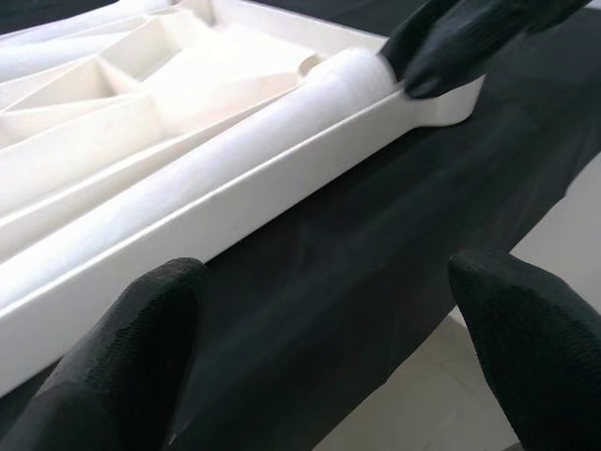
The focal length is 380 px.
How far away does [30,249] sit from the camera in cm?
14.8

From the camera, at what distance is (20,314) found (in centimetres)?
14.0

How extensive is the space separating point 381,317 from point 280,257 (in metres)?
0.060

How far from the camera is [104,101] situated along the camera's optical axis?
0.250 metres

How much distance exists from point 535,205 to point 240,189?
0.216 metres

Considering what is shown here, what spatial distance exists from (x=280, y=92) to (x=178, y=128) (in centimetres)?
7.5

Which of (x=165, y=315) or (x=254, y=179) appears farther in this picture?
(x=254, y=179)

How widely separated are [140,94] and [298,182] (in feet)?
0.429

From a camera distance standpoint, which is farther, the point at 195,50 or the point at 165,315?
the point at 195,50

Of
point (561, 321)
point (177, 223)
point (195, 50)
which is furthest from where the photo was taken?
point (195, 50)

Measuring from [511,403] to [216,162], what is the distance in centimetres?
14.3

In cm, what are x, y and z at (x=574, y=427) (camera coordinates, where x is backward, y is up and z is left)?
(-6.1, -3.2, -4.3)

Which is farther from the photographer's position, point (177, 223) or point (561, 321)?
point (177, 223)

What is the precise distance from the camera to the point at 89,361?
0.060 m

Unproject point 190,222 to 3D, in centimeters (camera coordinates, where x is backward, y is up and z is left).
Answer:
(-17.0, 0.2, 5.0)

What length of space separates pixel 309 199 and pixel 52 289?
131 millimetres

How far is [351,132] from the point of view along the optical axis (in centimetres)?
21.0

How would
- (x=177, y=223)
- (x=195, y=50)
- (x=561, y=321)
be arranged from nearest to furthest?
(x=561, y=321) → (x=177, y=223) → (x=195, y=50)

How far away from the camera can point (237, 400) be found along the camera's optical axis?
153 millimetres

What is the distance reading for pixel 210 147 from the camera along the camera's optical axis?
181mm

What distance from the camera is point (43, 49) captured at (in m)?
0.322

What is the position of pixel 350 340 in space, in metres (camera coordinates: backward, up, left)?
(-0.185, -0.055, -0.023)

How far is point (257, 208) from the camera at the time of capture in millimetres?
196
